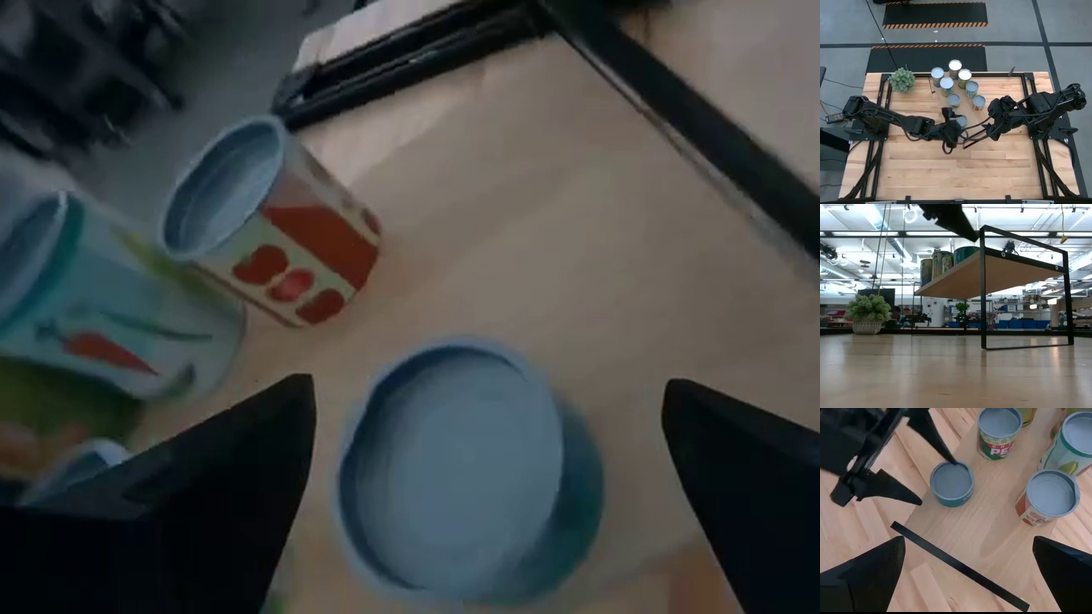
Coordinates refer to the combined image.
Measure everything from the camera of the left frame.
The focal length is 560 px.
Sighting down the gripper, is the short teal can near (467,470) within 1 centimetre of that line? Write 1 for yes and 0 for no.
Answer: 0
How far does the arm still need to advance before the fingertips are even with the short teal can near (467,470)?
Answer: 1.7 centimetres
